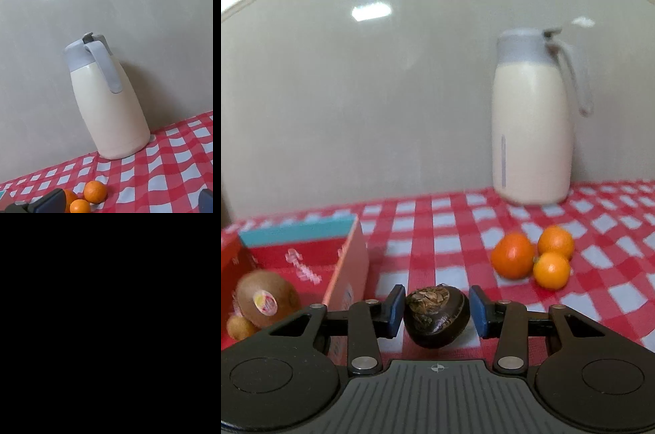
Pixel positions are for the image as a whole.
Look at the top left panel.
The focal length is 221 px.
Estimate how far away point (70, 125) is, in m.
0.60
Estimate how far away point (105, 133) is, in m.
0.46
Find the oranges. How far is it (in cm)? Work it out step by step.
Location: (96, 191)
Endpoints: (84, 188), (107, 196)
Apparent size = √((107 - 84)² + (196 - 188)²) = 24 px
Actual size ≈ 4.0 cm
Distance = focal length × actual size / apparent size = 221 × 4.0 / 24 = 36.8 cm
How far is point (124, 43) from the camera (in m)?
0.52
